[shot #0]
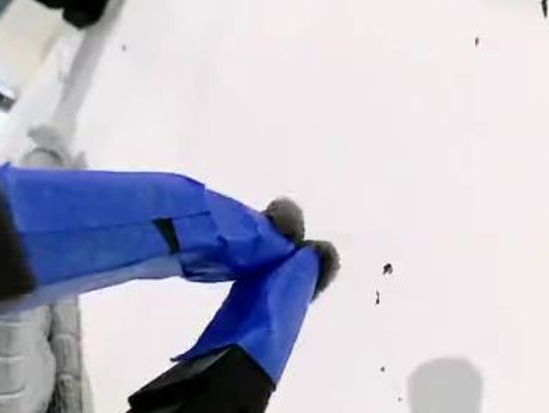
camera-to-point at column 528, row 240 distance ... 15.9 centimetres
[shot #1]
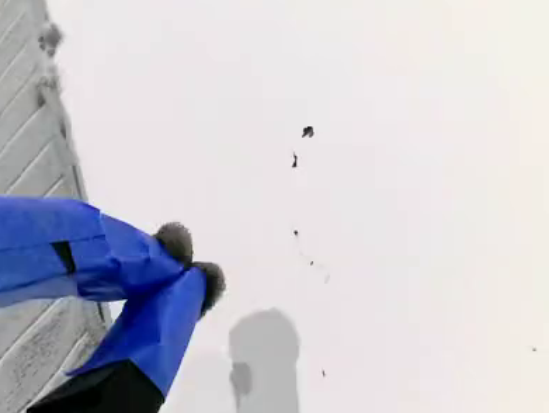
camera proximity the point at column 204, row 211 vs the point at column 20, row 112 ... the point at column 204, row 211
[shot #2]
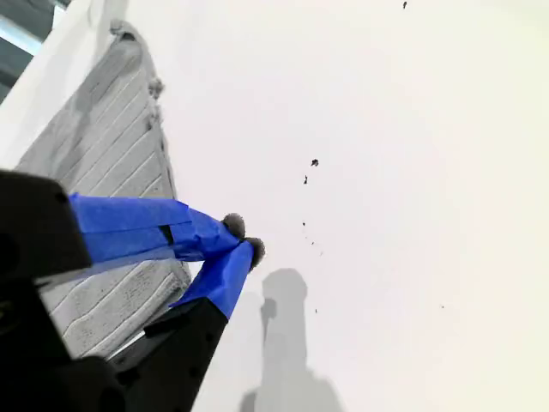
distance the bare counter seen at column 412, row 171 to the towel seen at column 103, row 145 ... 25.5 centimetres
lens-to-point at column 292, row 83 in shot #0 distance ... 29.4 centimetres
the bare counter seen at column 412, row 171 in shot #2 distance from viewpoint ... 13.8 centimetres
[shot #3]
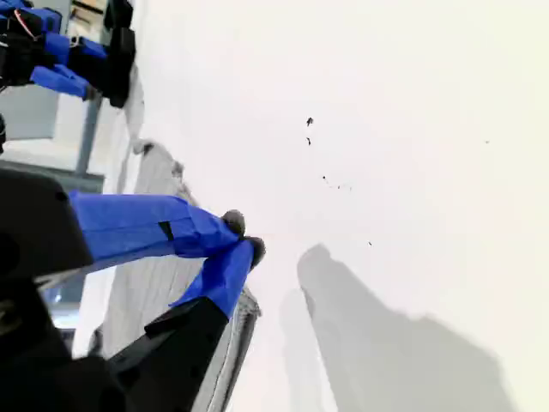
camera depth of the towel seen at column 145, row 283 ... 34.3 centimetres
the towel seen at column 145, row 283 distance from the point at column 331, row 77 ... 26.3 centimetres
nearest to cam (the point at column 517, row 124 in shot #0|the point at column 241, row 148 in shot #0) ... the point at column 517, row 124 in shot #0
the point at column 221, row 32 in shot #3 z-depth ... 27.5 centimetres
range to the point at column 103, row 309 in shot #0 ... 32.0 centimetres
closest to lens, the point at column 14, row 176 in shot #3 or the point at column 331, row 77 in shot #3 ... the point at column 14, row 176 in shot #3
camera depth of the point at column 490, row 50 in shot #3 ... 9.9 centimetres
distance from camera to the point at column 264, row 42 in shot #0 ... 33.9 centimetres
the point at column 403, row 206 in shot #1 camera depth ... 14.2 centimetres
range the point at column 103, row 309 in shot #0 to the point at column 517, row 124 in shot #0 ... 21.2 centimetres
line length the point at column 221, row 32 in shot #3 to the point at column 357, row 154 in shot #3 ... 18.7 centimetres
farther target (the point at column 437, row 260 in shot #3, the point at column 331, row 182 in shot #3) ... the point at column 331, row 182 in shot #3
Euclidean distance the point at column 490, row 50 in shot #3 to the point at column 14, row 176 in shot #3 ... 11.0 centimetres
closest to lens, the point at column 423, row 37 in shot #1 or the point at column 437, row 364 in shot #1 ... the point at column 437, row 364 in shot #1
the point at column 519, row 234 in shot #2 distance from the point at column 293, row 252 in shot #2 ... 7.8 centimetres
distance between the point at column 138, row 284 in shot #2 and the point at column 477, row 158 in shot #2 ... 17.0 centimetres
